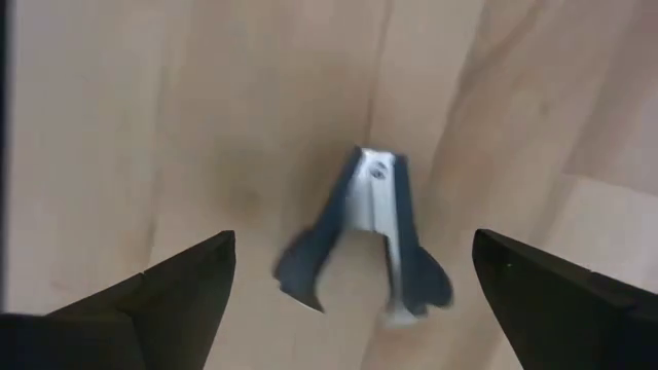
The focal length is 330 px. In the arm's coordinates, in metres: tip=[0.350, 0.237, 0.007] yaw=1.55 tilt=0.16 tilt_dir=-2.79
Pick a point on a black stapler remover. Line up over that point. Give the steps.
Black stapler remover: pixel (368, 204)
Going straight down, the gripper lands at: (357, 223)
Offset right in the image ~ 0.003 m
Offset up in the image ~ 0.013 m
Image right, in the arm's axes = (cos(yaw), sin(yaw)) = (cos(1.55), sin(1.55)) = (0.021, 1.000)
Image up, in the arm's axes = (-sin(yaw), cos(yaw)) = (-1.000, 0.021)
Move = offset right * image right + offset up * image up = 0.003 * (0.021, 1.000) + 0.013 * (-1.000, 0.021) = (-0.013, 0.003) m
Target = tip + move = (0.350, 0.237) + (-0.013, 0.003) = (0.337, 0.240) m
Distance to move = sqrt((-0.013)**2 + 0.003**2) = 0.013 m
Lined up to begin with (within 0.02 m)? 0.013 < 0.02, so yes
